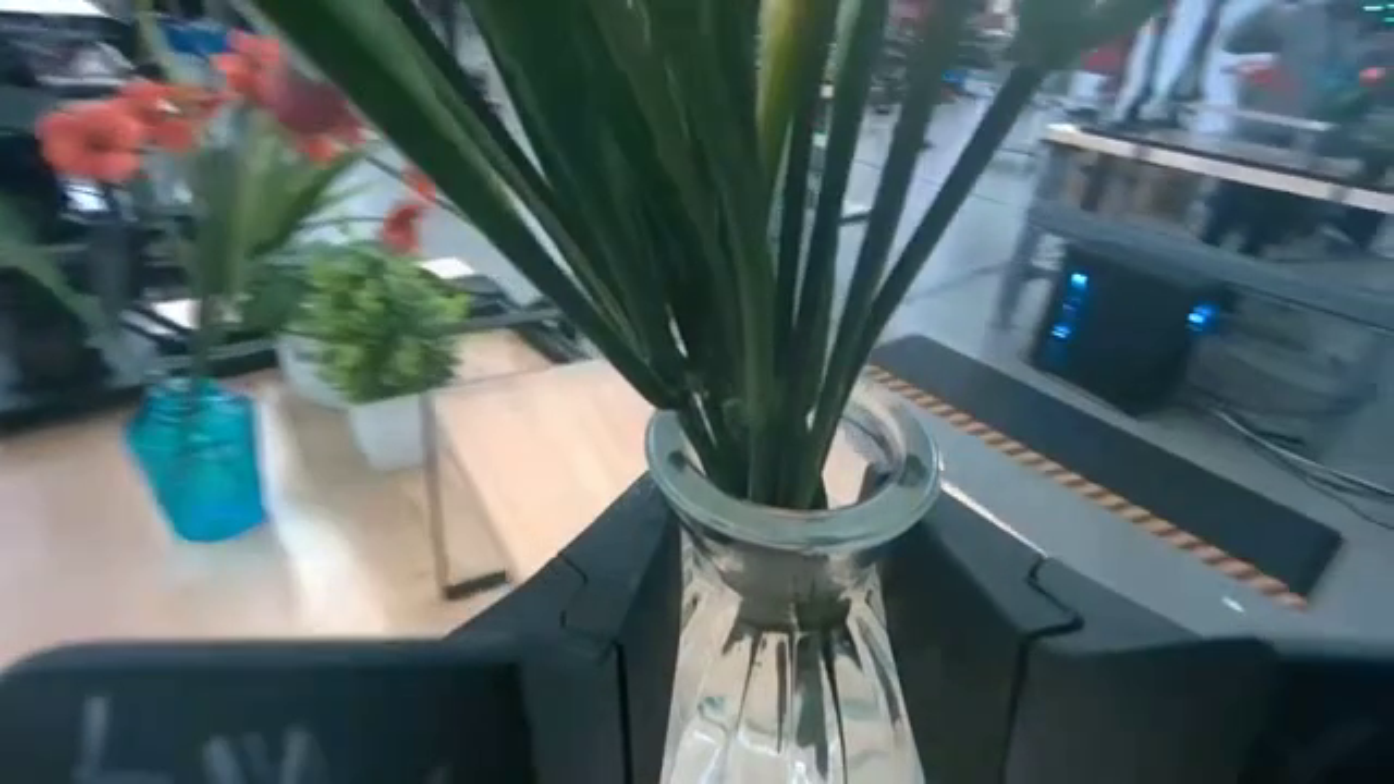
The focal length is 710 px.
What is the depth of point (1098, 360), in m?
2.854
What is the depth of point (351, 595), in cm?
42.3
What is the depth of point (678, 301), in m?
0.078
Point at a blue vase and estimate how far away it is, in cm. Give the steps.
Pixel: (190, 432)
Opposite edges: (186, 380), (202, 540)
Span in pixels = √((202 − 186)² + (540 − 380)²) = 161 px
Physical span ≈ 10.3 cm
Distance from the camera = focal length × physical span / span in pixels = 710 × 10.3 / 161 = 45.4 cm
